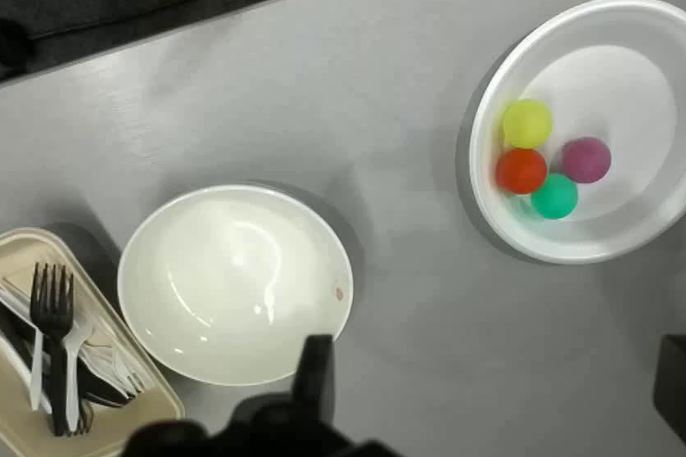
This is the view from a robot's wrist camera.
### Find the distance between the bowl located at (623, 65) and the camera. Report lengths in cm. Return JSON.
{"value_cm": 49.6}

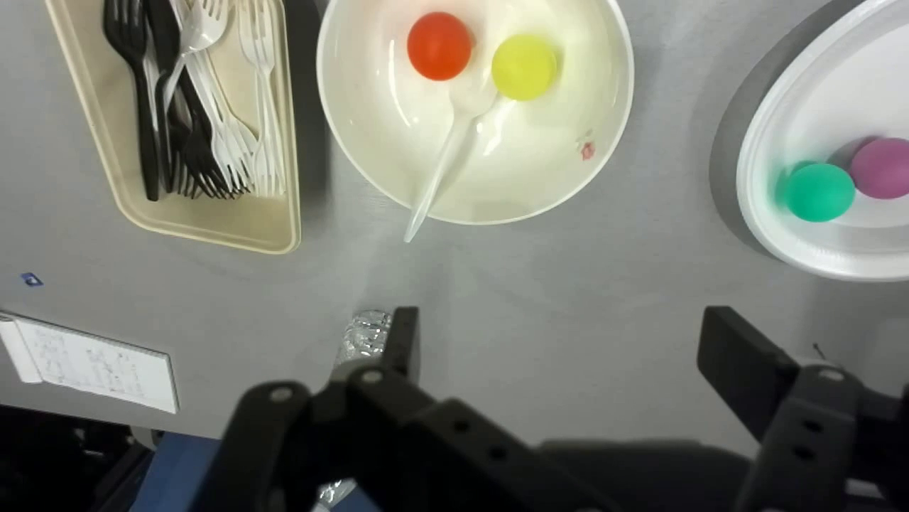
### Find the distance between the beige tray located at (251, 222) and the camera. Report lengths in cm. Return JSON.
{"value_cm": 42.9}

